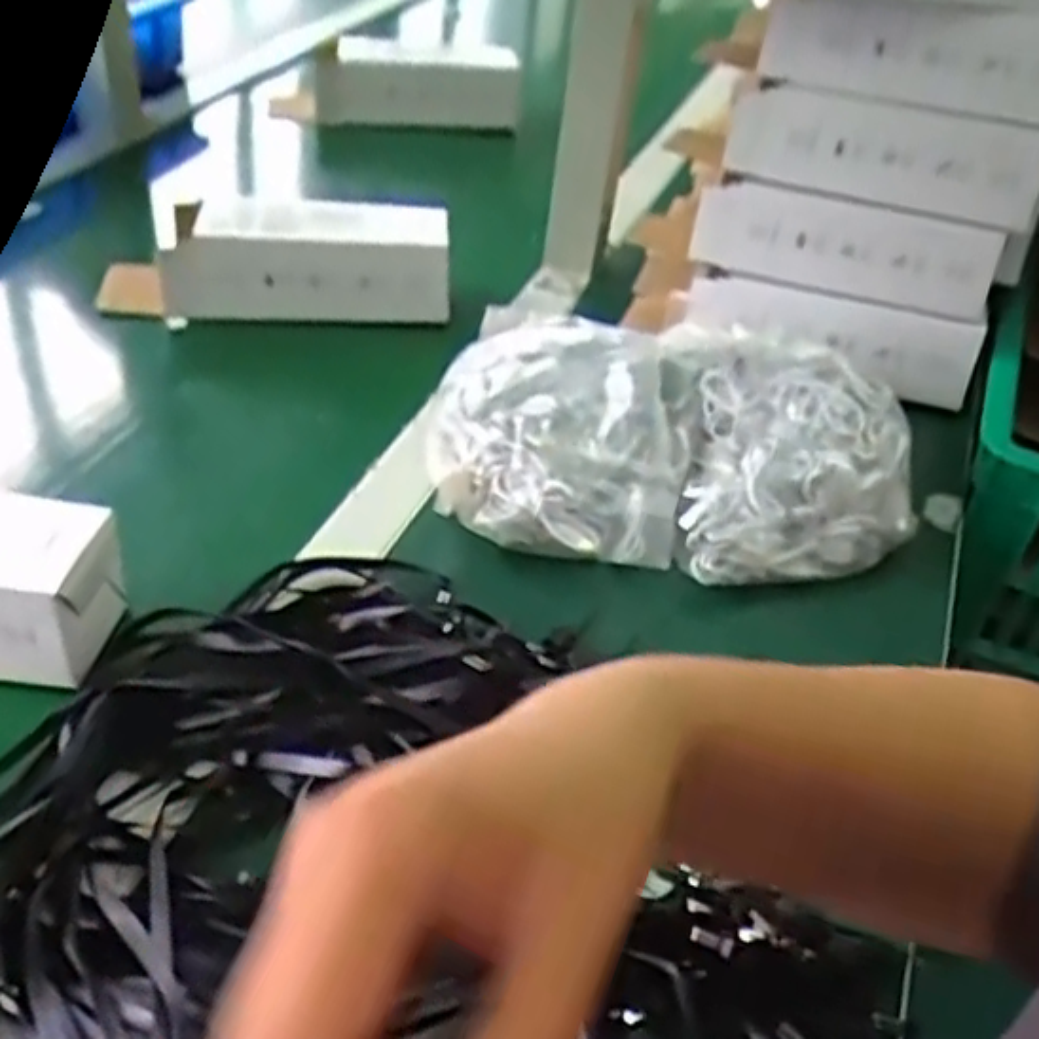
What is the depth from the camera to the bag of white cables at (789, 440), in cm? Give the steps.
Edge pixels: (784, 335), (784, 583)
Physical size across the view ≈ 14.5 cm
Size in the image = 583 − 335 = 248 px
Focal length ≈ 1060 px
Distance = focal length × physical size / size in the image = 1060 × 14.5 / 248 = 62.0 cm
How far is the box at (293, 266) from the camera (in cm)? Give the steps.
Edge pixels: (110, 266), (448, 270)
Physical size across the view ≈ 24.3 cm
Size in the image = √((448 − 110)² + (270 − 266)²) = 338 px
Distance = focal length × physical size / size in the image = 1060 × 24.3 / 338 = 76.2 cm
